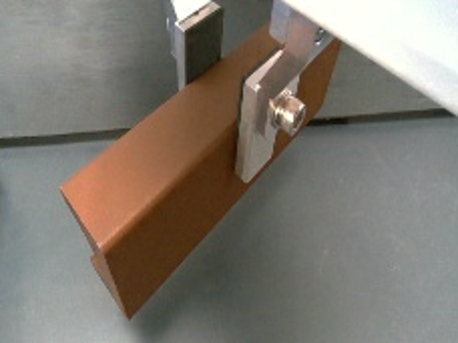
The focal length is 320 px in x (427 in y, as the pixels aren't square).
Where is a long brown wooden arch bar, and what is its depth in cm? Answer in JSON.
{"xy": [141, 205], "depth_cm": 11.8}
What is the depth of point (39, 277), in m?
0.191
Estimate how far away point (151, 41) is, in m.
0.234
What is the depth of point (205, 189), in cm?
14.7
